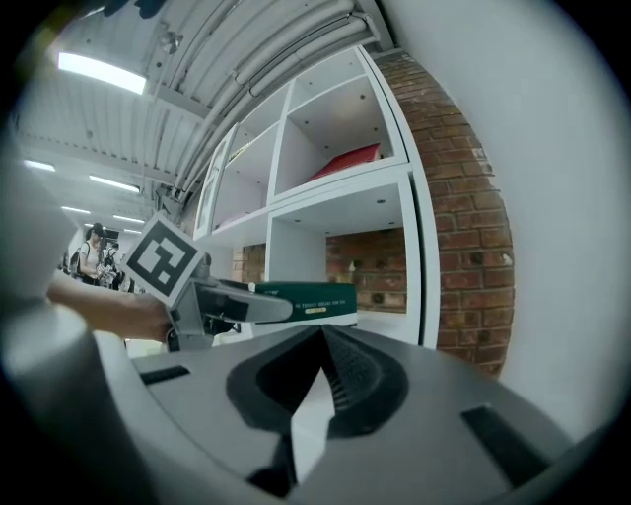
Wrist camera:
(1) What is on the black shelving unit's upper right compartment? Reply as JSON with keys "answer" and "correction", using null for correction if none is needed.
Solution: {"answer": "a flat red item", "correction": "the shelving unit is white, not black"}
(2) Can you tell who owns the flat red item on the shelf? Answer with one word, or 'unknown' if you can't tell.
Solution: Unknown
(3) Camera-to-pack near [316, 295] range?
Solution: 196 mm.
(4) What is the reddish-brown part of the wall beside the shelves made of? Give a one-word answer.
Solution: Brick
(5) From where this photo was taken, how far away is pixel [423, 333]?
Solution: 146 mm.
